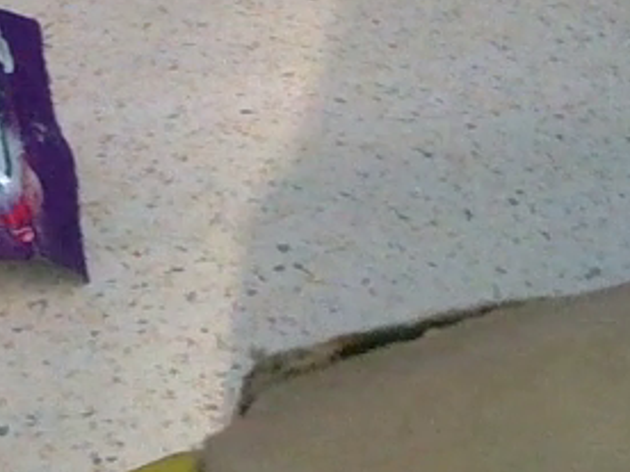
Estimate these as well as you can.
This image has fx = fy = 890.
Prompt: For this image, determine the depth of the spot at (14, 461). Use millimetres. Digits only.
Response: 237

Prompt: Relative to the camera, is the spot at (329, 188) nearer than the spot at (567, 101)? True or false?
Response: true

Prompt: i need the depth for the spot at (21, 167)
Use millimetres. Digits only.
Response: 275

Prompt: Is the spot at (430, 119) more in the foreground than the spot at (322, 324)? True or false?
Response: false

